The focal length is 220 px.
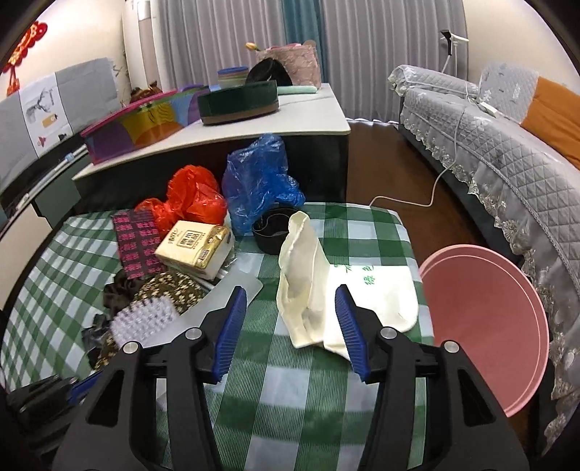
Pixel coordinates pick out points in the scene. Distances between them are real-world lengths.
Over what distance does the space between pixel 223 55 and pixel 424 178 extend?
2034 mm

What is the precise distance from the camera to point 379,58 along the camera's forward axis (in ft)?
4.532

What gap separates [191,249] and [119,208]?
0.305 meters

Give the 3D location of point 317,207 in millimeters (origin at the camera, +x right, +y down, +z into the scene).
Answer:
(35, -39, 280)

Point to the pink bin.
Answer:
(482, 329)

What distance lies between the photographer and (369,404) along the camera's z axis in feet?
0.376

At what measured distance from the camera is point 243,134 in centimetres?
24.3

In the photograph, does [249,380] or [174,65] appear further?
[174,65]

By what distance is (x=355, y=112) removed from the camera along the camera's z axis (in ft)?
5.982

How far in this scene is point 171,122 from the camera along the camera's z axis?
1.047ft

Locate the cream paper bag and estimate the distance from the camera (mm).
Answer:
[312,290], 146 mm

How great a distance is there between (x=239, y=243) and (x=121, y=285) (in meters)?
0.144

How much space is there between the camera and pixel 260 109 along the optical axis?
308 millimetres

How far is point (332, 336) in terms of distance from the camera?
0.148m

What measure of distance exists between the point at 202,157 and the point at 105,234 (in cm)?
23.9

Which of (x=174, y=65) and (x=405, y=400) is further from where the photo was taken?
(x=174, y=65)

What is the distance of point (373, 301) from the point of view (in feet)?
0.564

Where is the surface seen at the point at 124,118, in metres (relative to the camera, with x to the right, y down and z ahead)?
(-0.280, -0.202, 0.258)
